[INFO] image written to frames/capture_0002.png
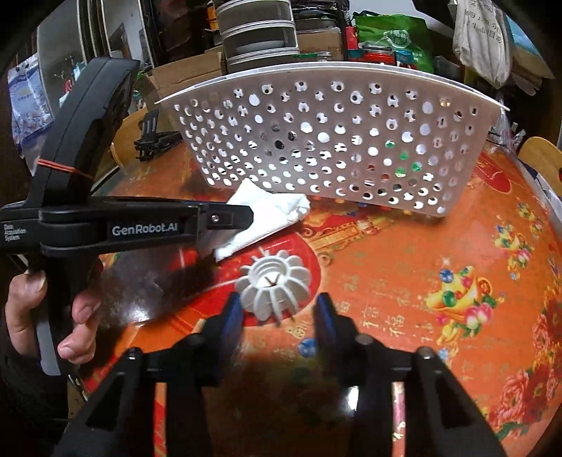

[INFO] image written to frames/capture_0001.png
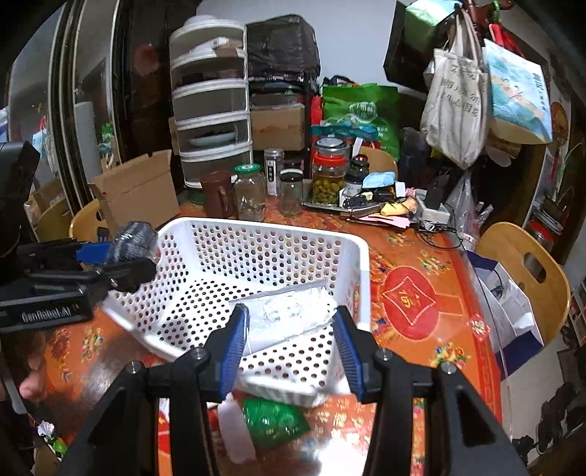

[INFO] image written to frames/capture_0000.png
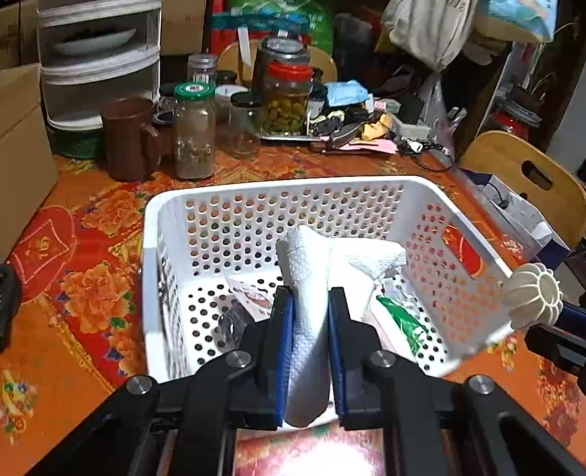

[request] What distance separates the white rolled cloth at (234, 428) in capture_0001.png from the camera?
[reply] about 18.2 cm
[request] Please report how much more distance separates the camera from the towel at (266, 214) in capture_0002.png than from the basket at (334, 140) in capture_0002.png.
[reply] about 4.0 cm
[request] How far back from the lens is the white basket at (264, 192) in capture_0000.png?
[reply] about 30.7 cm
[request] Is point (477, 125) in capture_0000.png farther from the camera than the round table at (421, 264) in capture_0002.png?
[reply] yes
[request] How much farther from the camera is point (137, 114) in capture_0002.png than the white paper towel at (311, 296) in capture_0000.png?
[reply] 40.1 cm
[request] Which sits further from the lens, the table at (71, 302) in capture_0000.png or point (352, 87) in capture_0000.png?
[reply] point (352, 87) in capture_0000.png
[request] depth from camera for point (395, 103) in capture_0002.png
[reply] about 9.7 cm
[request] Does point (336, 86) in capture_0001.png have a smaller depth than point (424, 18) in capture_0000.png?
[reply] no
